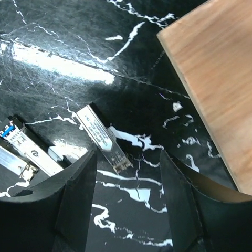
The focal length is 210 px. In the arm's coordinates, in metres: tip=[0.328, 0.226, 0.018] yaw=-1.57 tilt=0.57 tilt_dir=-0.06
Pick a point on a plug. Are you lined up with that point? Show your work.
Plug: pixel (103, 137)
Spot straight below the gripper: (127, 149)
Offset right in the picture ≈ -0.017 m
Offset up in the picture ≈ 0.011 m
Picture right, in the arm's axes = (cos(yaw), sin(yaw)) = (cos(-1.57), sin(-1.57)) = (0.001, -1.000)
Picture up, in the arm's axes = (-sin(yaw), cos(yaw)) = (1.000, 0.001)
Move = offset right × picture right + offset up × picture up = -0.017 × (0.001, -1.000) + 0.011 × (1.000, 0.001) = (0.011, 0.017) m
Target = tip + move = (0.328, 0.226) + (0.011, 0.017) = (0.339, 0.243) m
Length of the move = √(0.011² + 0.017²) = 0.02025 m
Lined up (within 0.02 m)? 0.02025 ≥ 0.02, so no
